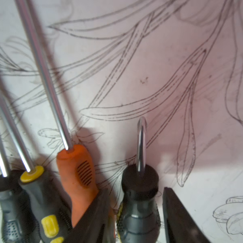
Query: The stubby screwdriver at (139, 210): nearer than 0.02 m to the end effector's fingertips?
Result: yes
